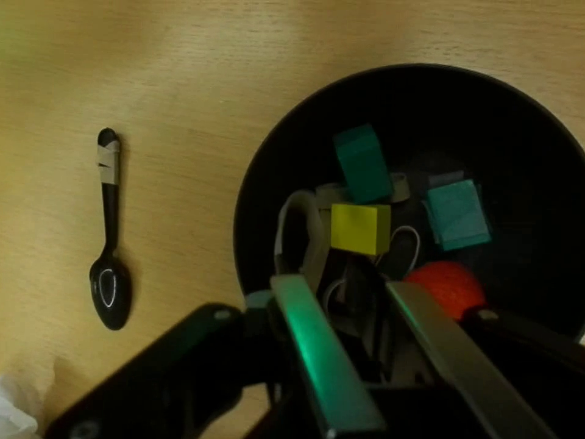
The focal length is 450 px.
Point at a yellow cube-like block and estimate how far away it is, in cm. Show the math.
Position in the image: (361, 228)
Edge pixels: (330, 230), (390, 232)
Apparent size = sqrt((390 - 330)^2 + (232 - 230)^2) = 60 px
Physical size ≈ 3.5 cm
Depth = focal length * physical size / apparent size = 450 * 3.5 / 60 = 26.2 cm
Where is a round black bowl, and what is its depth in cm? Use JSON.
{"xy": [538, 159], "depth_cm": 21.7}
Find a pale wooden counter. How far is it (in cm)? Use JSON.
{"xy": [191, 92], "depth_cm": 33.9}
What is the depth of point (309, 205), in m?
0.278
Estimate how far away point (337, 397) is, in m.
0.079
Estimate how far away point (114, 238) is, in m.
0.349
